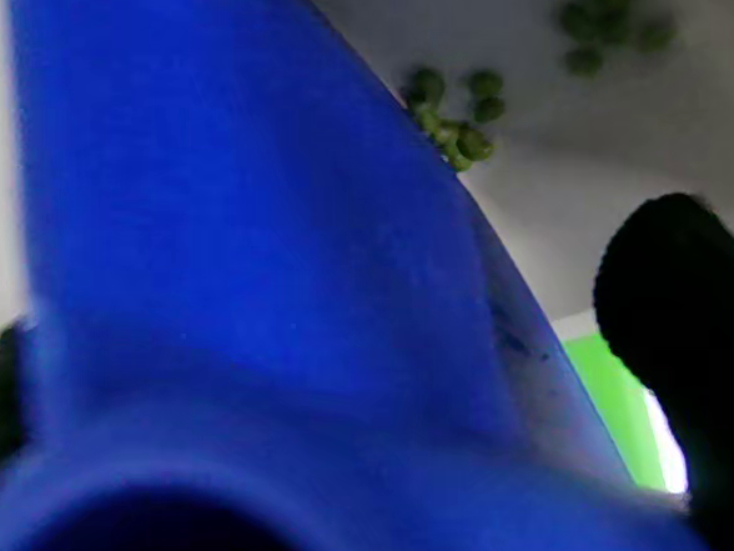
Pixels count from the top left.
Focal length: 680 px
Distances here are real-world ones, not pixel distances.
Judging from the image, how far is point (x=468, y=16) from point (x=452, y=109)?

~2.4 centimeters.

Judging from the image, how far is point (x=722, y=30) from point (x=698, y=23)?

~0.6 centimeters.

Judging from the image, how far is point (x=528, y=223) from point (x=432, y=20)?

~8.2 centimeters.

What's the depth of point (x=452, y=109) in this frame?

~13.4 centimeters.

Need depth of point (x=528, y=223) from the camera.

~18.2 centimeters.

